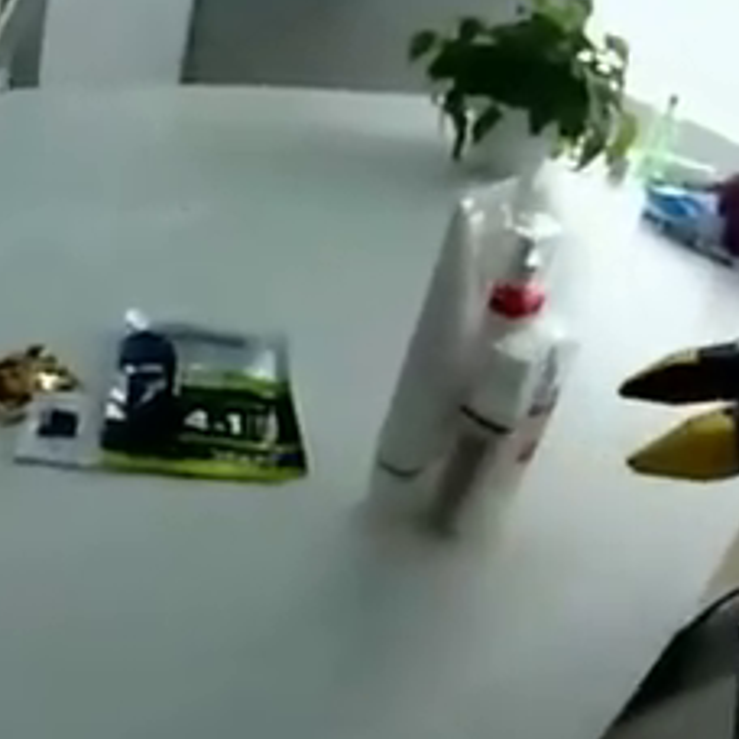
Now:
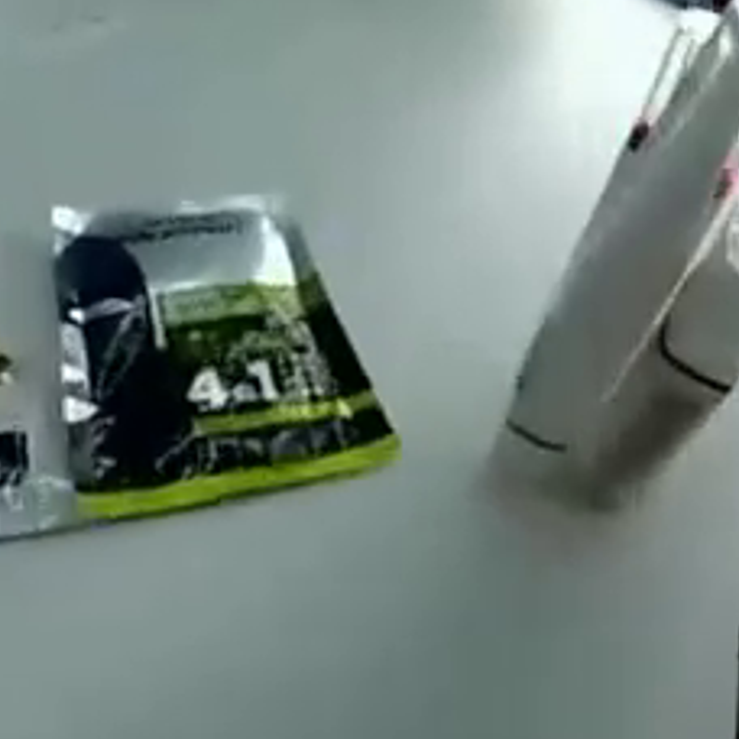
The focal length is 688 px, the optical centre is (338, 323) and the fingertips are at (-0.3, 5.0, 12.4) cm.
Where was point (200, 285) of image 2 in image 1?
[211, 369]
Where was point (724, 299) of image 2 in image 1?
[496, 367]
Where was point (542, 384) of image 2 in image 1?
[391, 423]
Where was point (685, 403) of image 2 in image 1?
[478, 442]
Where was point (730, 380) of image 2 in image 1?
[506, 425]
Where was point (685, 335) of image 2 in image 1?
[476, 395]
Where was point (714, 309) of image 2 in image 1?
[490, 374]
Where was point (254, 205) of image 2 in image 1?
[260, 334]
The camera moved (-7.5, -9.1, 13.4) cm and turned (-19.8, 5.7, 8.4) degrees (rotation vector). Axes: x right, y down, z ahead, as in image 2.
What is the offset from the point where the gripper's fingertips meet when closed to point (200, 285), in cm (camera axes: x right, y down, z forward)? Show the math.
In image 1: (211, 369)
Lens distortion: small
Corrected for the turn = (211, 369) rotated by (19.8, -5.7, -8.4) degrees = (123, 150)
Shift in y = 150 − 285 = -135 px
Pixels from centre = 150 − 323 = -173 px
Depth = (focal length × move down − pixels from centre × move ahead) / shift = (688 × (-9.1) − (-173) × 13.4) / (-135) = (-6260.8 − (-2318.2)) / (-135) = -3942.6 / (-135) = 29.2 cm
Right of the camera = (x − centre x) × depth / focal length = (200 − 338) × 29.2 / 688 = -5.9 cm
Down from the camera = (y − centre y) × depth / focal length = (285 − 323) × 29.2 / 688 = -1.6 cm
From the fingertips = (right, down, depth) − fingertips = (-5.9, -1.6, 29.2) − (-0.3, 5.0, 12.4) = (-5.6, -6.6, 16.8) cm
Would closing now pinch that exact spot? no
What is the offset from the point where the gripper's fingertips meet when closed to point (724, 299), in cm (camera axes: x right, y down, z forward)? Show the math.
In image 1: (496, 367)
Lens distortion: too large to triangulate
Depth ≈ 17.6 cm
Right of the camera ≈ 11.1 cm
Down from the camera ≈ -0.7 cm
From the fingertips = (right, down, depth) − fingertips = (11.1, -0.7, 17.6) − (-0.3, 5.0, 12.4) = (11.4, -5.7, 5.2) cm
Would closing now pinch that exact spot? no
